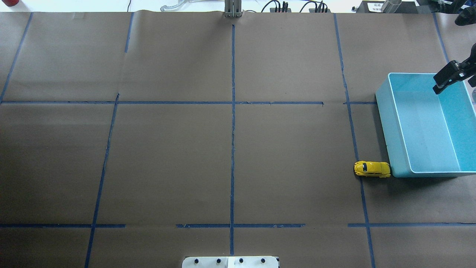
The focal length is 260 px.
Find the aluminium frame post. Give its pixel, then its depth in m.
(232, 8), 0.992 m
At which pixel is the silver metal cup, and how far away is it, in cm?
(388, 6), 107.7 cm
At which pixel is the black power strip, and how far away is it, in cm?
(322, 8), 113.1 cm
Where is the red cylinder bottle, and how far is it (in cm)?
(9, 3), 115.6 cm
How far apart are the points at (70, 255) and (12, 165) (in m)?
0.34
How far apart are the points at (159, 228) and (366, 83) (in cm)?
83.9
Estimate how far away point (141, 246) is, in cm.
73.2
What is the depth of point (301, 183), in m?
0.80
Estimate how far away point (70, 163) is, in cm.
81.7
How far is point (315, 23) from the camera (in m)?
1.02
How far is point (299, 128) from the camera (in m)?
0.86
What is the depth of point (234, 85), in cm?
92.6
